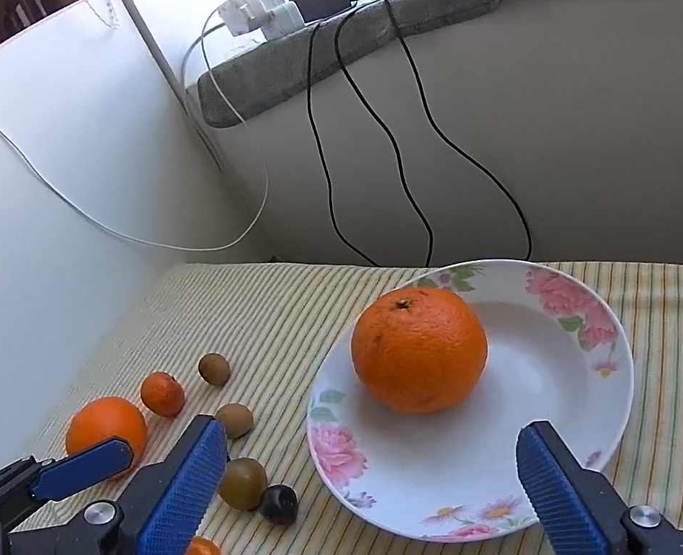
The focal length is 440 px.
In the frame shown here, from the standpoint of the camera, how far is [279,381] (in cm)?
32.4

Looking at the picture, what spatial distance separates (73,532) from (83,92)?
0.574 metres

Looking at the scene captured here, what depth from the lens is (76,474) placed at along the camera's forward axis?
0.598ft

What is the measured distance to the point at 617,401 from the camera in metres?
0.170

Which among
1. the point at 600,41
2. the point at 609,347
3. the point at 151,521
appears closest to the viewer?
the point at 151,521

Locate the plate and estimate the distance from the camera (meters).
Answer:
(524, 392), 0.225 meters

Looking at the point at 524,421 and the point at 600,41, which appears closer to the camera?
the point at 524,421

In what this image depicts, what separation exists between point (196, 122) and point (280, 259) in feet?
0.836

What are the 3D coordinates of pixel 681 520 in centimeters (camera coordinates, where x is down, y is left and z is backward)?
(10.8, -15.3, -13.4)

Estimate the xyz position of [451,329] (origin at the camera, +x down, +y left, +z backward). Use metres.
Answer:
(0.026, -0.055, -0.216)

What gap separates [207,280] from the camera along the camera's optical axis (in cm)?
49.7

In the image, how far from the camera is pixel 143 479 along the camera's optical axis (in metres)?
0.081

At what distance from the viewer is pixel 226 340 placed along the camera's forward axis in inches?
15.45

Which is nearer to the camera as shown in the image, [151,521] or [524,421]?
[151,521]

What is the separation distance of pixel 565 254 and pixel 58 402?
633mm

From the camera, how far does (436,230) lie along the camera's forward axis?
516 millimetres

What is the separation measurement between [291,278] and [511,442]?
0.264 metres

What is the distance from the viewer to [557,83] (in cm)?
33.9
